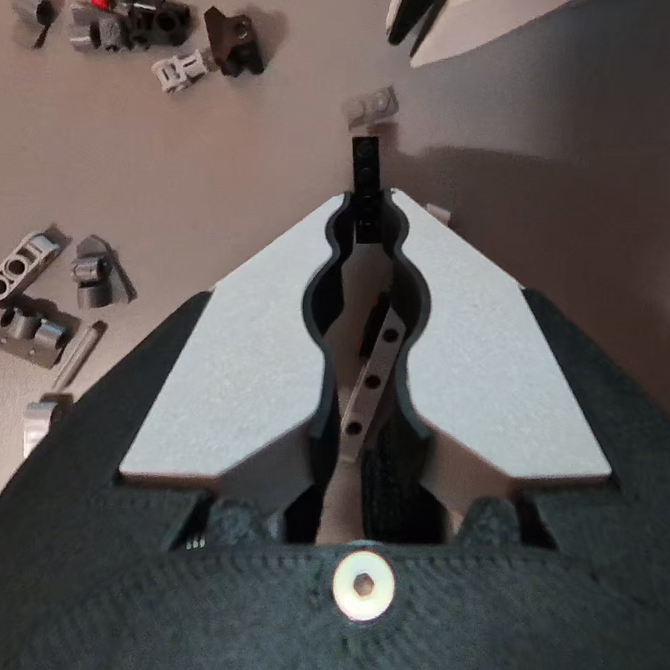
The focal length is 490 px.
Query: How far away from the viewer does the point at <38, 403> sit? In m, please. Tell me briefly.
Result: Seen from the camera, the point at <38, 403> lies at a depth of 0.166 meters.
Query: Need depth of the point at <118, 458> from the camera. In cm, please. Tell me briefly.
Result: In camera coordinates, the point at <118, 458> has a depth of 7.2 centimeters.
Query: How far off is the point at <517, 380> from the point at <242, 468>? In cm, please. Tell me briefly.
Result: The distance of the point at <242, 468> from the point at <517, 380> is about 4.2 centimeters.
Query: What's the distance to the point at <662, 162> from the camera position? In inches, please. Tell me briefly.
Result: Relative to the camera, the point at <662, 162> sits at a depth of 5.9 inches.
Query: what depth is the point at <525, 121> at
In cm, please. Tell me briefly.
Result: In camera coordinates, the point at <525, 121> has a depth of 14.8 centimeters.
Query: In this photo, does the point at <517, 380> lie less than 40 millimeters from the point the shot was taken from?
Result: no
